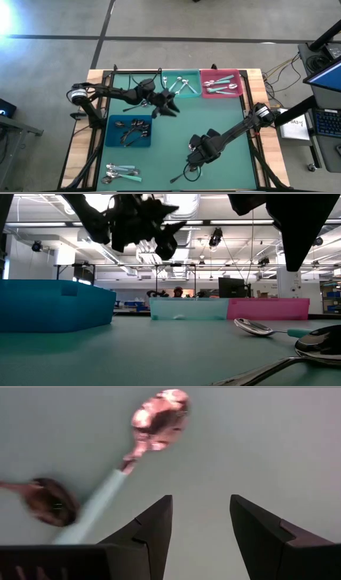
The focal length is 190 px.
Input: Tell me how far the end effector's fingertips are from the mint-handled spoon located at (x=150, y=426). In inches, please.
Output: My estimate: 3.5 inches.
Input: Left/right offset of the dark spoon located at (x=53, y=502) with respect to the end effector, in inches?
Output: 5.0 inches left.
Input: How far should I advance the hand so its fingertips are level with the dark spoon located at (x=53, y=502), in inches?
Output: 2.0 inches forward.
